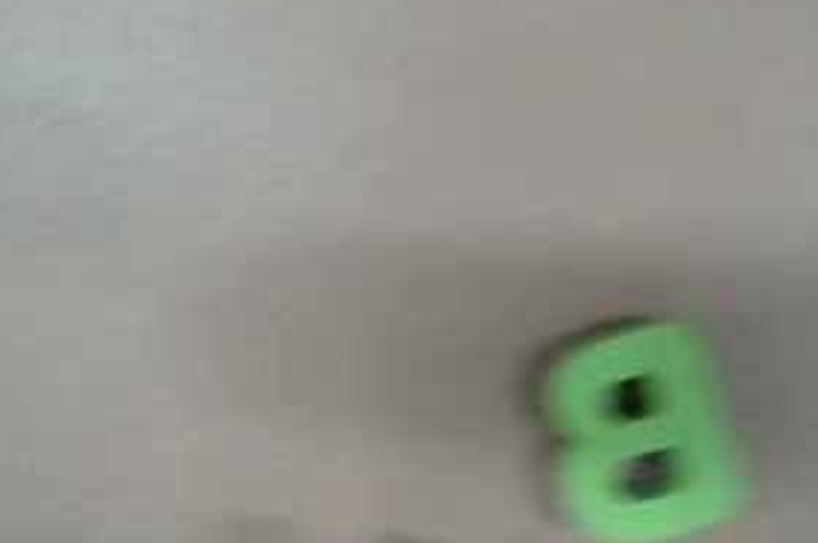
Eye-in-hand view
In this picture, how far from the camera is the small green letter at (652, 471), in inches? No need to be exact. Roughly 7 in.
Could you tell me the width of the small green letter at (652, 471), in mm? That'd be about 25 mm.
